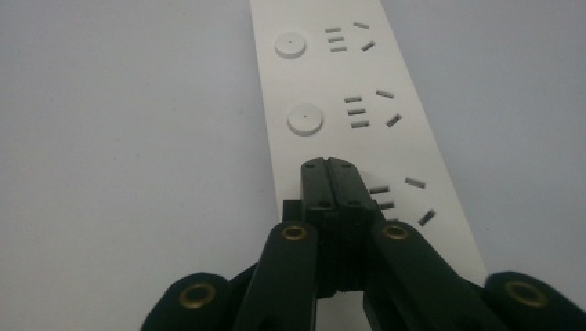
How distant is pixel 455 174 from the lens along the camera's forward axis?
0.489 feet

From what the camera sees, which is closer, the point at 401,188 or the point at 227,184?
the point at 401,188

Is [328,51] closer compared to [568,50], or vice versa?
[328,51]

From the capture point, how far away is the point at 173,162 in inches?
6.05

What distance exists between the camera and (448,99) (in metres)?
0.168

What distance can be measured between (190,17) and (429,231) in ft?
0.631

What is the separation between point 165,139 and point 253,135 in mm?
47

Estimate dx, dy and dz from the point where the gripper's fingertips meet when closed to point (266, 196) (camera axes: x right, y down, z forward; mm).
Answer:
(-22, 9, 33)

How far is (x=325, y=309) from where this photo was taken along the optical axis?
0.271 feet

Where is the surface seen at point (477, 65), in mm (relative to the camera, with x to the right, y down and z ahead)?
(110, -60, 178)

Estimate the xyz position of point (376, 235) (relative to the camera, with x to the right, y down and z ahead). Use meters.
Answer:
(0.019, 0.016, 0.069)

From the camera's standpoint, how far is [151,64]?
182mm

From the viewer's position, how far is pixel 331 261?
0.076 metres

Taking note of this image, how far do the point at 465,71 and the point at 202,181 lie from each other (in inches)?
6.38

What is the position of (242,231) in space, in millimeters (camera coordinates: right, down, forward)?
(-23, 30, 138)

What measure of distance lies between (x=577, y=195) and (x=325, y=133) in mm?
127

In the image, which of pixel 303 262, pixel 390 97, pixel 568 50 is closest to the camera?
pixel 303 262

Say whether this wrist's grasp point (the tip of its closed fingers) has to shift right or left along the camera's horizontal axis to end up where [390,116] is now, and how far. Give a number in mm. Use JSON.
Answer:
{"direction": "right", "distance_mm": 33}

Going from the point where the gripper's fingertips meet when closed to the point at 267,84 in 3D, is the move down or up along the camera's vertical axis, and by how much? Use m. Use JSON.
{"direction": "up", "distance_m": 0.043}

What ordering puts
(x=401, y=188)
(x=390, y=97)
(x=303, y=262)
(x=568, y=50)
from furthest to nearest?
(x=568, y=50) > (x=390, y=97) > (x=401, y=188) > (x=303, y=262)

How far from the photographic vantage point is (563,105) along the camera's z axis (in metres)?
0.165

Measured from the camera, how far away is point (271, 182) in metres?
0.148

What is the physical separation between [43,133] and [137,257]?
0.093 m

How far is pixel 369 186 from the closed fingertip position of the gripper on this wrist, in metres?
0.021

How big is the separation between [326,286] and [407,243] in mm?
24

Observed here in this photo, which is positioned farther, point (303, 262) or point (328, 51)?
point (328, 51)

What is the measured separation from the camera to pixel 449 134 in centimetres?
15.8
